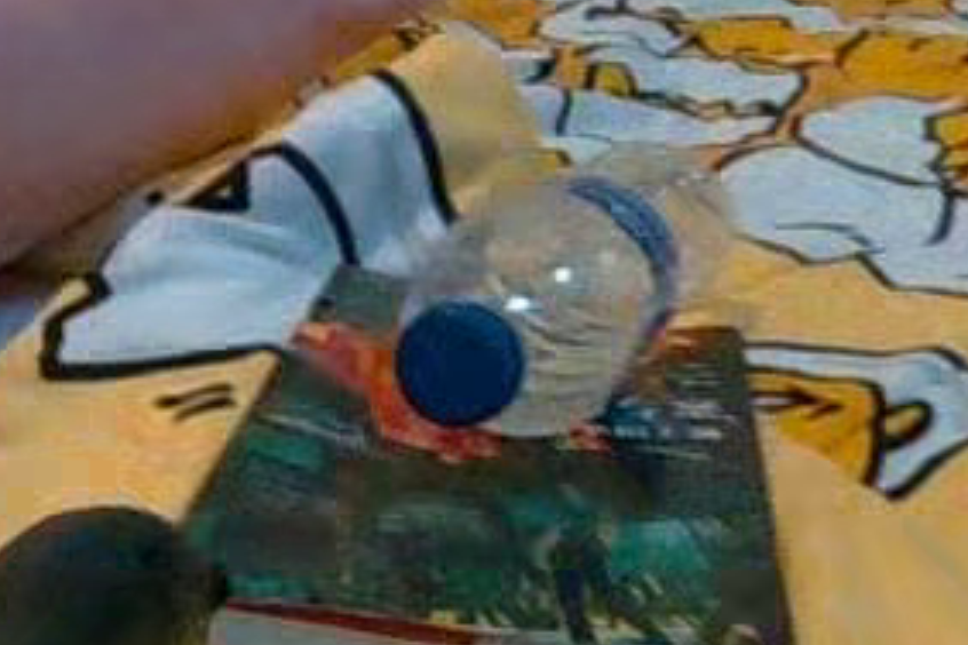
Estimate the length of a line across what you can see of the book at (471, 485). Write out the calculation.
Physical size ≈ 14.1 cm
Opposite edges: (224, 459), (770, 517)
Size in the image = sqrt((770 - 224)^2 + (517 - 459)^2) = 549 px
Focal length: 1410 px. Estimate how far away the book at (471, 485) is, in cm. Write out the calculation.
Distance = focal length * physical size / size in the image = 1410 * 14.1 / 549 = 36.2 cm
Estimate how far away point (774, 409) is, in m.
0.450
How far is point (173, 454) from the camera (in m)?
0.377
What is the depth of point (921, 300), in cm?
54.3
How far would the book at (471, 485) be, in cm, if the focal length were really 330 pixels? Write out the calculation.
Distance = focal length * physical size / size in the image = 330 * 14.1 / 549 = 8.5 cm
